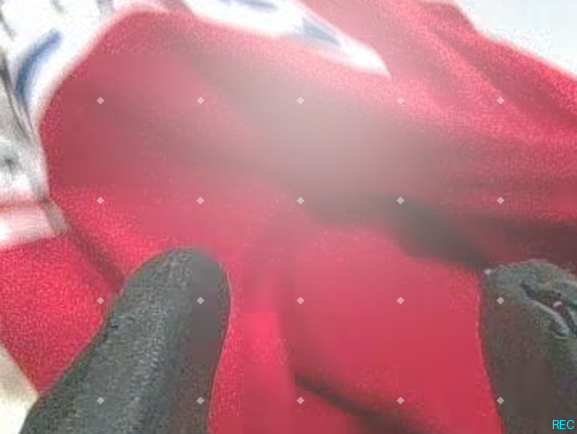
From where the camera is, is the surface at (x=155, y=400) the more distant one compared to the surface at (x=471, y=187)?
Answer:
no
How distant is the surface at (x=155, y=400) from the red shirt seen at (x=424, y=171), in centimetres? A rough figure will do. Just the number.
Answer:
10
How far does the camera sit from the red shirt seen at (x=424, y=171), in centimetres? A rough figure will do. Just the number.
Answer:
15
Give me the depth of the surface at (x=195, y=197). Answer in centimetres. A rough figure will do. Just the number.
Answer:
16
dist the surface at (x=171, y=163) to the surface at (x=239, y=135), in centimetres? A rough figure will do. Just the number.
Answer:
2
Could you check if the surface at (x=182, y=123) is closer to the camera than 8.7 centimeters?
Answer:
no
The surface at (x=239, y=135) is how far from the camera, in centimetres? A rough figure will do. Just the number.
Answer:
16
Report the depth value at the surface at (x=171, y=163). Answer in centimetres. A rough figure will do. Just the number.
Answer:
16
